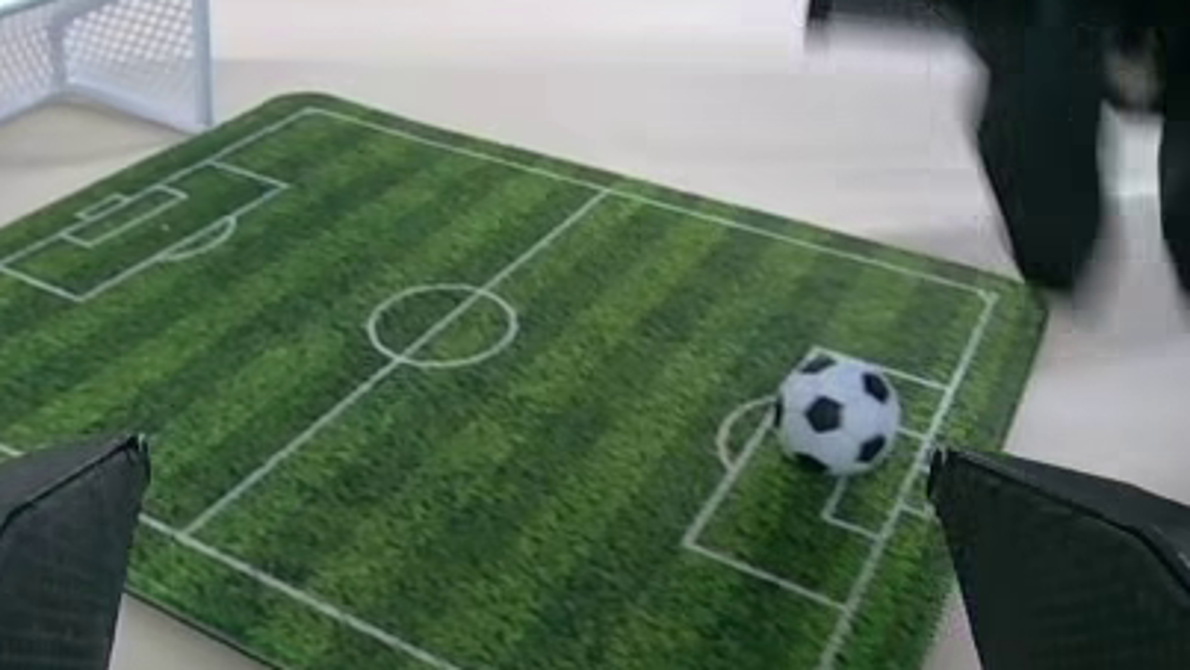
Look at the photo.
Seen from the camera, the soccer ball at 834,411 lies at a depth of 21.7 centimeters.
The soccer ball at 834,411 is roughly 2.3 centimeters across.
